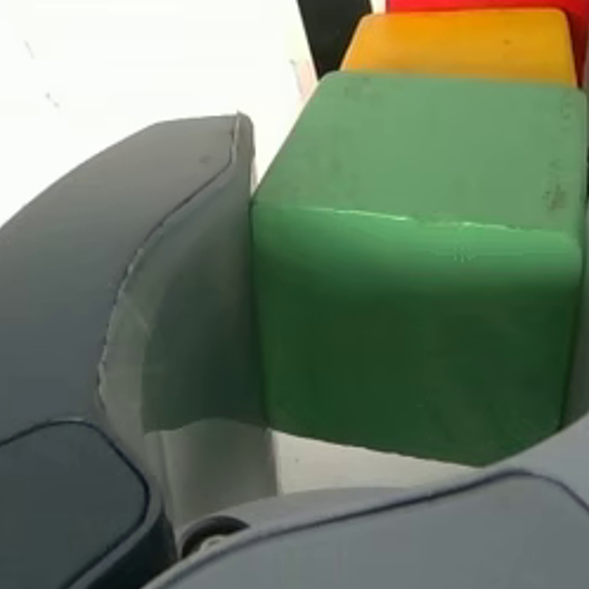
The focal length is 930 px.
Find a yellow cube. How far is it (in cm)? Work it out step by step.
Location: (460, 43)
Opposite edges: (355, 33), (570, 47)
Span in the image = √((570 − 355)² + (47 − 33)²) = 215 px
Real span ≈ 4.0 cm
Depth = focal length × real span ÷ span in the image = 930 × 4.0 ÷ 215 = 17.3 cm
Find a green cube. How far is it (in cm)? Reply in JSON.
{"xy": [365, 256], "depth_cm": 10.9}
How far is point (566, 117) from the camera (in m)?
0.12
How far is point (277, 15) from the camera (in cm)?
23.5
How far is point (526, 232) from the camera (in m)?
0.10
